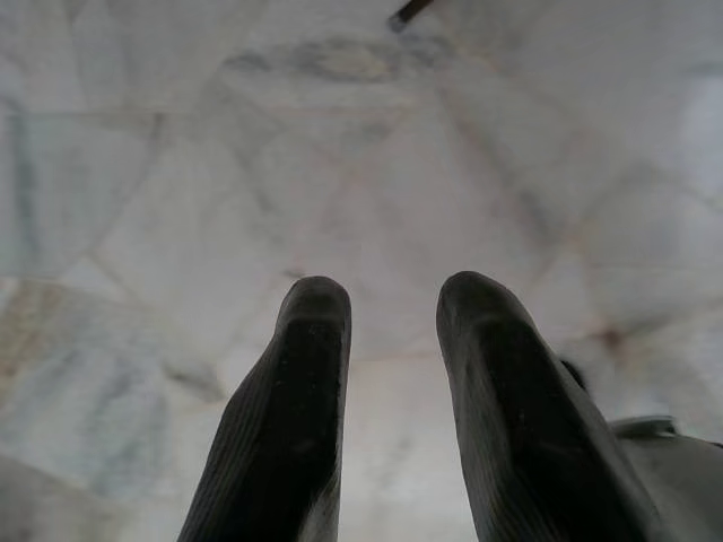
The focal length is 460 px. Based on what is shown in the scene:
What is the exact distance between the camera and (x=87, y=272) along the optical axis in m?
0.857

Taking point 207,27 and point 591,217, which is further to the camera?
point 207,27

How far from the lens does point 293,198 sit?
2.617 feet

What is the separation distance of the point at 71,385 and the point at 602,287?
92.2 centimetres

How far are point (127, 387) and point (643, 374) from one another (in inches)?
32.91

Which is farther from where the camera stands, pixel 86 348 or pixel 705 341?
pixel 86 348

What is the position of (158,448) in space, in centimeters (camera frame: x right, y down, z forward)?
(-36.4, 31.5, 80.2)

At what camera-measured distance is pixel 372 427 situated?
0.703 m

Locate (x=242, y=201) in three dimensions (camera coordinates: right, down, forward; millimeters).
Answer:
(-220, -122, 819)

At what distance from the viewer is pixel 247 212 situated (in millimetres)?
814

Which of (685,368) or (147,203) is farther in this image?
(147,203)

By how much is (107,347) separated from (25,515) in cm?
35.6

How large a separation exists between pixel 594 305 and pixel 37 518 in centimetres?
103.8

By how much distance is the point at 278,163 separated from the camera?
0.814 metres

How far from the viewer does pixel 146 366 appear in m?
0.819

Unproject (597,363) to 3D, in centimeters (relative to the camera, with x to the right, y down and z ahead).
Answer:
(31.9, 12.8, 62.7)

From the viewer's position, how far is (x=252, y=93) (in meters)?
0.837

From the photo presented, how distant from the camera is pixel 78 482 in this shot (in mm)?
835

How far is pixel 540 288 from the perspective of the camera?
2.142ft

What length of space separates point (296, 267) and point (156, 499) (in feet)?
1.578

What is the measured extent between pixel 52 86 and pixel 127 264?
16.15 inches
